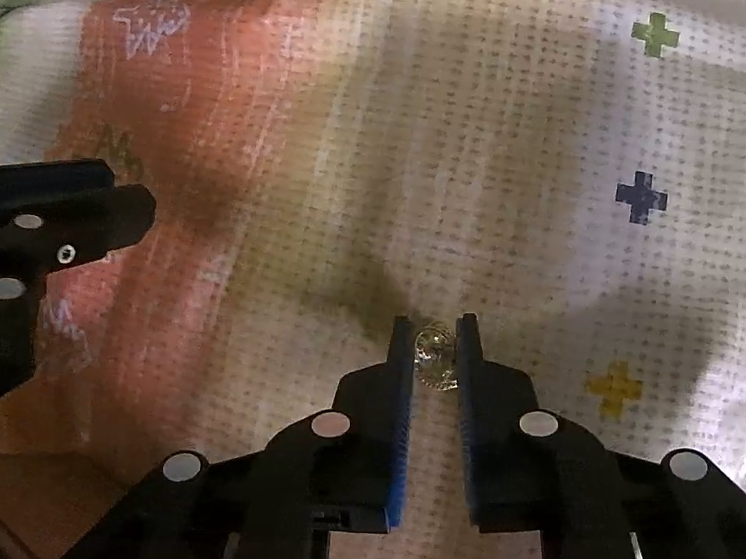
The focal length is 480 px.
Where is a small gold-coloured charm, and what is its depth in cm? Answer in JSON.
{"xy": [436, 340], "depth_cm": 12.9}
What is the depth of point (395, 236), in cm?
13.9
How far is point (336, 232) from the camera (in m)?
0.141
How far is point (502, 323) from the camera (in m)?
0.129
